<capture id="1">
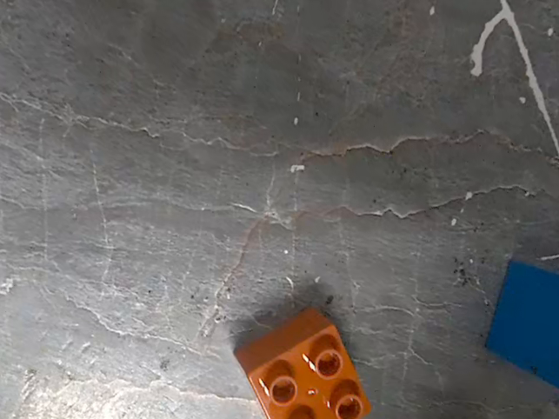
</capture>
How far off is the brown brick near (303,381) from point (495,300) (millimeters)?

about 82 mm

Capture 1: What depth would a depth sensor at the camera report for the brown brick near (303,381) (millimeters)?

about 187 mm

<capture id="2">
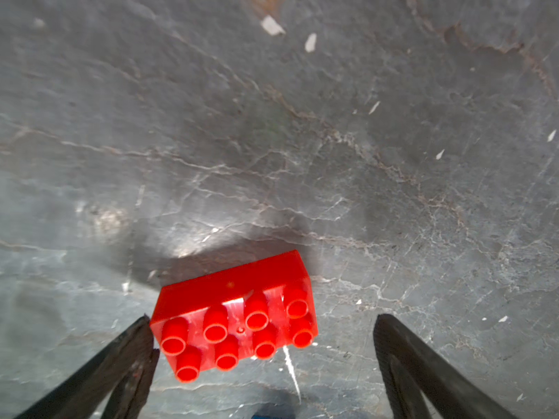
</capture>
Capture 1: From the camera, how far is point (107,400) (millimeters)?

about 188 mm

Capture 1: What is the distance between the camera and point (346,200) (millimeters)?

about 206 mm

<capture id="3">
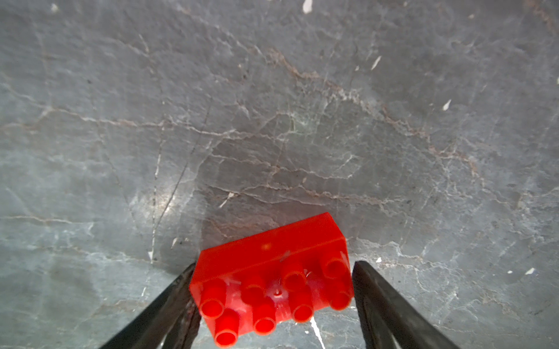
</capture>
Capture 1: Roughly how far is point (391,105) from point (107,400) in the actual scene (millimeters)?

about 132 mm

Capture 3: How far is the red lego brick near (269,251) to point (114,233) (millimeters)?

about 68 mm

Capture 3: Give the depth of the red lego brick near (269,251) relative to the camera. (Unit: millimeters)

about 79 mm

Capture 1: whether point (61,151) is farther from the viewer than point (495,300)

no

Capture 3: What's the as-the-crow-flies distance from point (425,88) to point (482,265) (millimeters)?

about 112 mm

